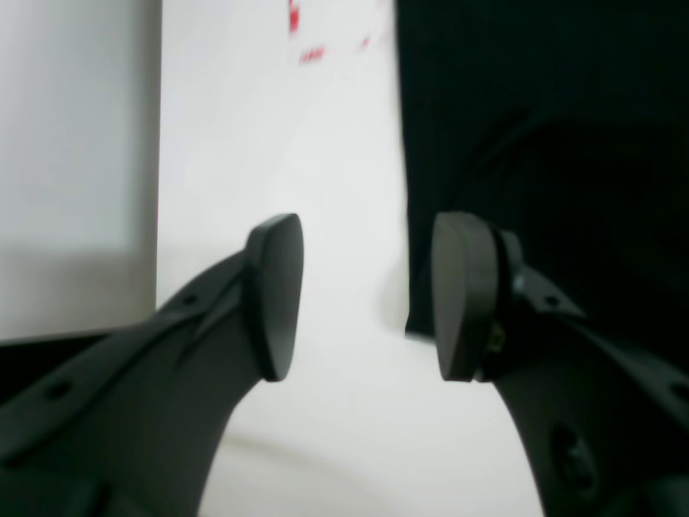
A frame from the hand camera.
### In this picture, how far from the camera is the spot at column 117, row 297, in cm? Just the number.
49.0

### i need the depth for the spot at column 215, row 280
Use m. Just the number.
0.092

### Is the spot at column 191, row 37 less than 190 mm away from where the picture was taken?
no

